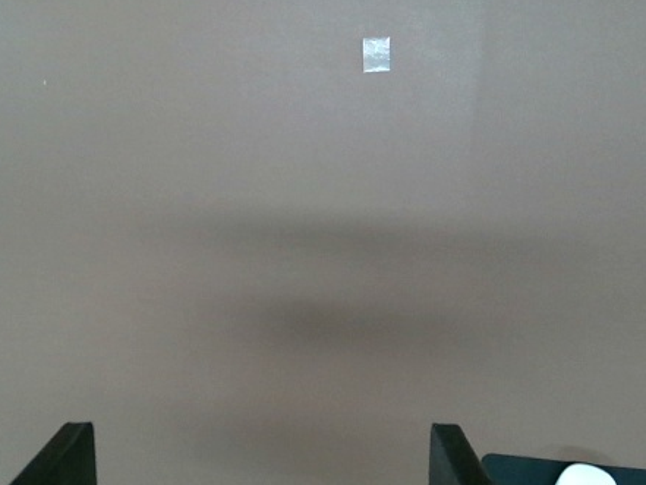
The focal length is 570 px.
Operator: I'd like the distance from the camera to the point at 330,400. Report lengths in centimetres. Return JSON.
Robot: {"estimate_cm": 58.6}
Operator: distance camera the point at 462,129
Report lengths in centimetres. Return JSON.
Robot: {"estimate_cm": 51.4}
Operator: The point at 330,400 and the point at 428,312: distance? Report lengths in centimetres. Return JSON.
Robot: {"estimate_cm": 13.6}
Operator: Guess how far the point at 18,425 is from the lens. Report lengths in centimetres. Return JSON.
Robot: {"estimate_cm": 63.2}
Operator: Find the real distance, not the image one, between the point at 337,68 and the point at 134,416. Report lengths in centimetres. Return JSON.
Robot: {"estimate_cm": 42.4}
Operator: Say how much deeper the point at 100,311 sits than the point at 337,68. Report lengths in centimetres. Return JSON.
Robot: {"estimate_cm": 7.8}
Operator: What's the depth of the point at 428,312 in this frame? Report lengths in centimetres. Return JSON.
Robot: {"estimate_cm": 55.6}
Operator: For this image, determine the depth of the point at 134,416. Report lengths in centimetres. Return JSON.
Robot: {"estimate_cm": 61.4}
